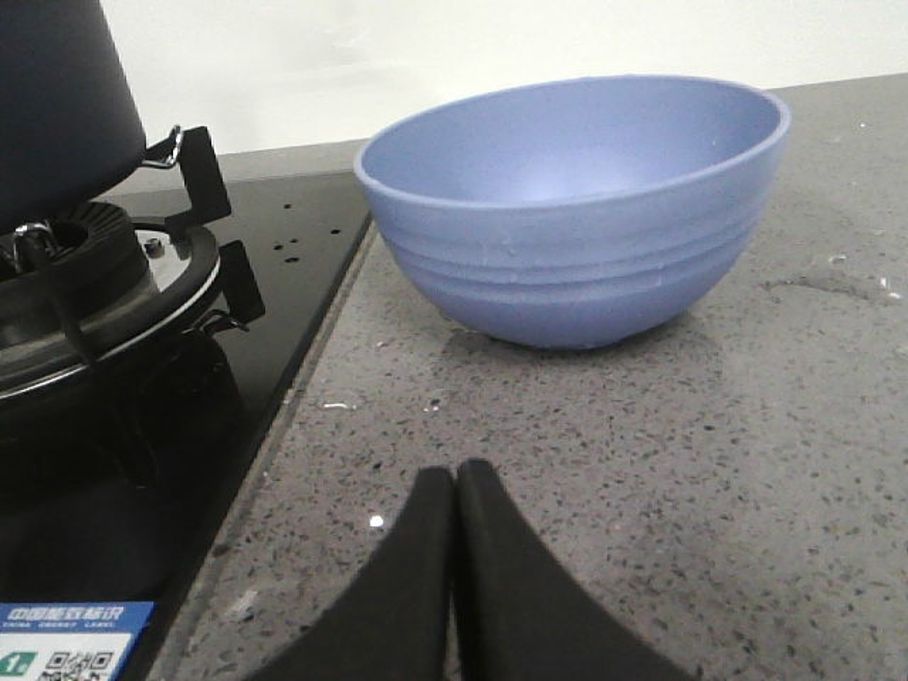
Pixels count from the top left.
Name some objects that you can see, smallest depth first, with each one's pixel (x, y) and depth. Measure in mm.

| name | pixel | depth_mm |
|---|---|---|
| blue bowl | [586, 212] | 184 |
| black pot | [71, 129] | 267 |

